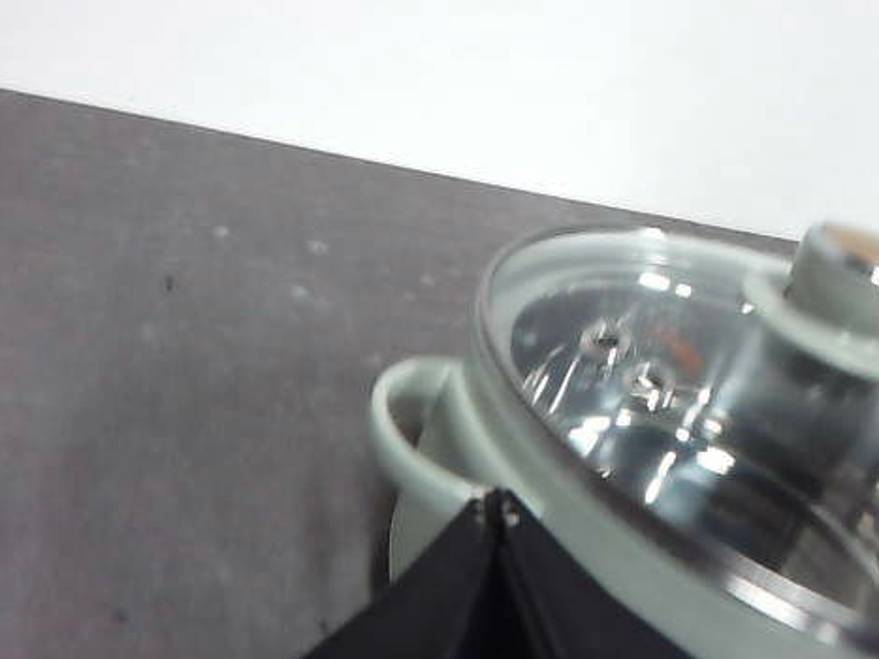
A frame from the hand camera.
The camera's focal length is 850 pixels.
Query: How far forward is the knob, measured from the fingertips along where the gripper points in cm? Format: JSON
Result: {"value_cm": 14.5}
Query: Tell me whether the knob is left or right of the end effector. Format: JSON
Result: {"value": "right"}
